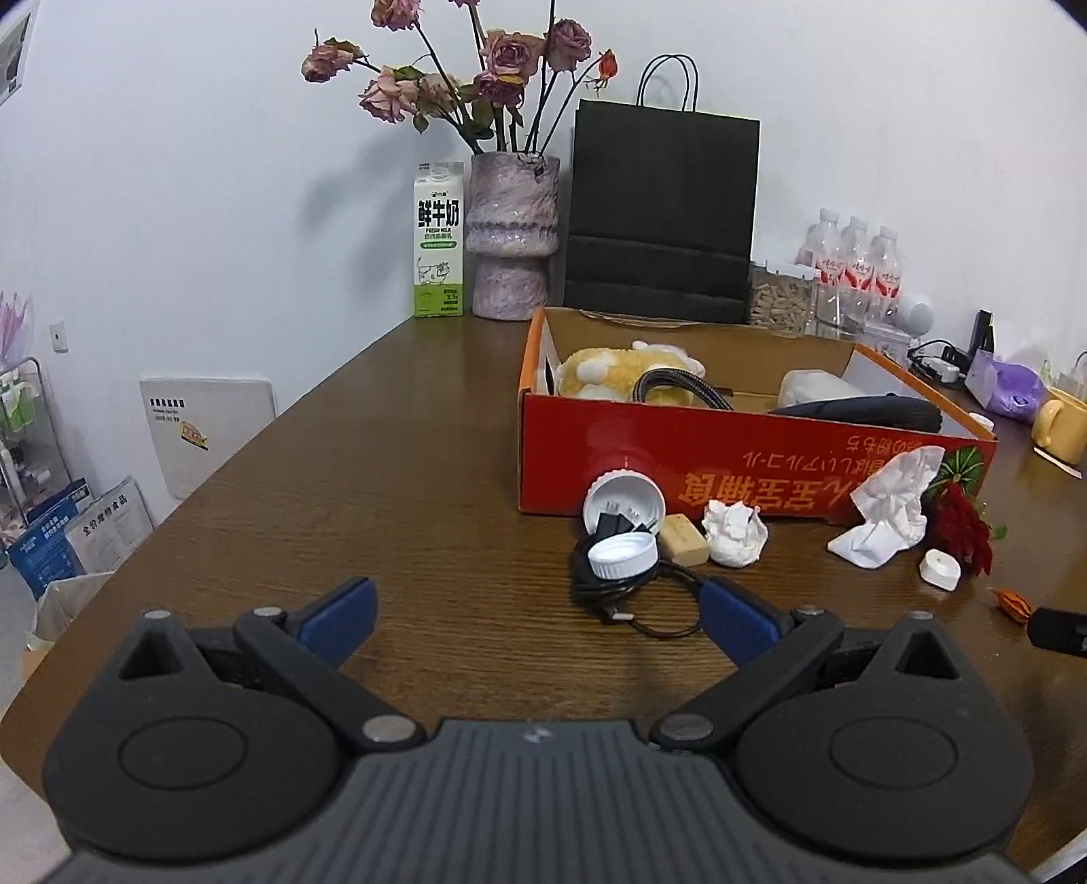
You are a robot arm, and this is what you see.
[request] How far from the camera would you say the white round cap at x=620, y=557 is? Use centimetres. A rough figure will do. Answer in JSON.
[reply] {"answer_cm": 21}
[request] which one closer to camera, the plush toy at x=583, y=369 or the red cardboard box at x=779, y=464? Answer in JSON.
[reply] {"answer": "red cardboard box"}
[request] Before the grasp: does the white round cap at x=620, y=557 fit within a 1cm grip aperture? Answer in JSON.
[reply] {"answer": false}
